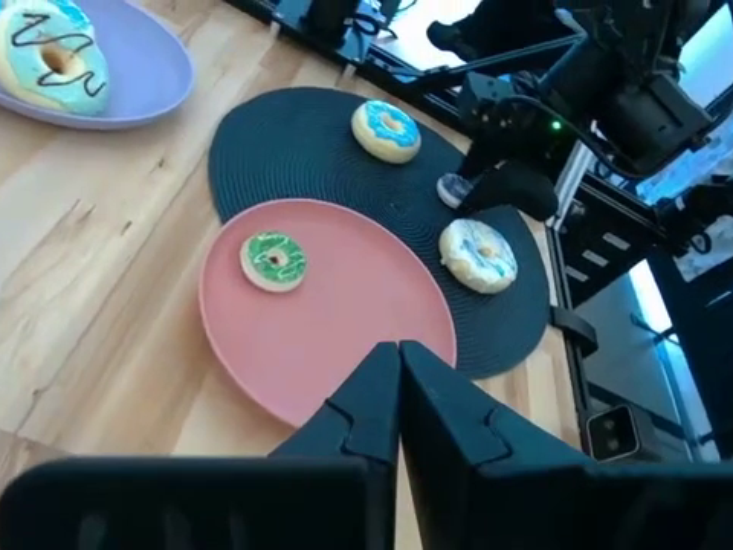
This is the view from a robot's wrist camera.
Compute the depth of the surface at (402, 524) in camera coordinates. About 31.4 cm.
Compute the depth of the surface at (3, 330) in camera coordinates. About 27.1 cm.
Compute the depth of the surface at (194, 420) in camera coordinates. About 29.2 cm.
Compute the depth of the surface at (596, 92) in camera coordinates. About 44.4 cm.
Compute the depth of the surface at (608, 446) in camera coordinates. About 40.9 cm.
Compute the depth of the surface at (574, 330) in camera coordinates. About 52.5 cm.
